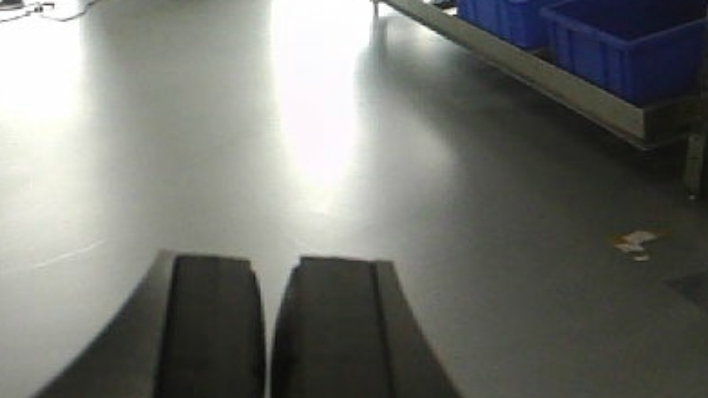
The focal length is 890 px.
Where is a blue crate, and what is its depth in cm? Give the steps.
Pixel: (625, 53)
Opposite edges: (557, 64), (703, 25)
Size in the image = sqrt((703 - 557)^2 + (64 - 25)^2) = 151 px
Real size: about 34.5 cm
Depth = focal length * real size / size in the image = 890 * 34.5 / 151 = 203.3 cm
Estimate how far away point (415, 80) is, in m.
2.88
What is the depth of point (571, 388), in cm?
149.1
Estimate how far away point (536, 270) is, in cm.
182.3
